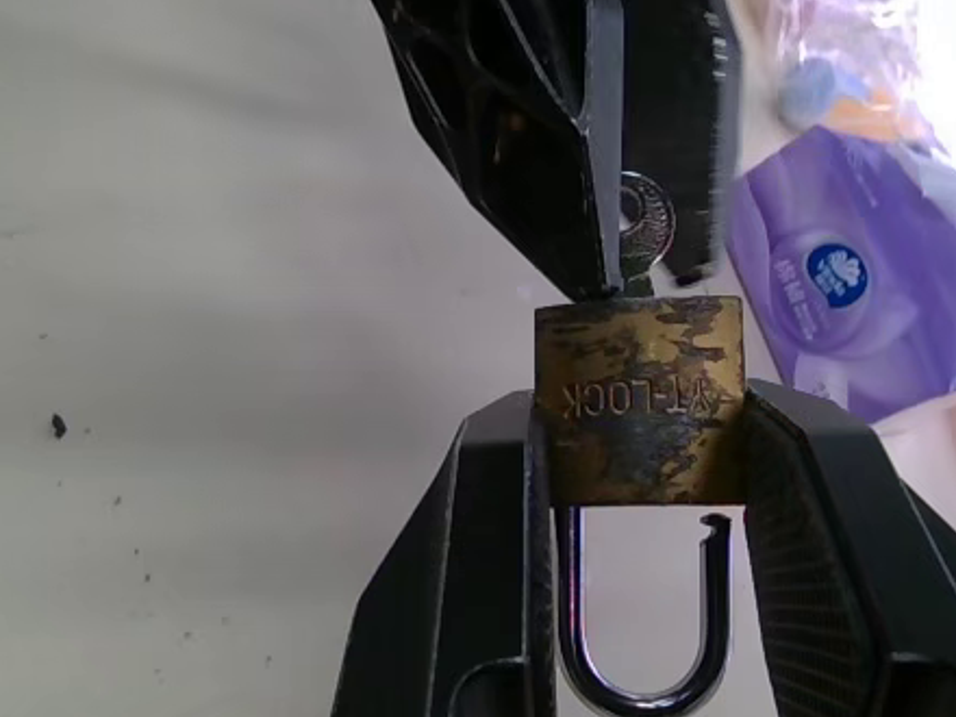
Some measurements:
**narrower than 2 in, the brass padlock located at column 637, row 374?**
yes

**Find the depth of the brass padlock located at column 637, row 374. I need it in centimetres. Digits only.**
9.5

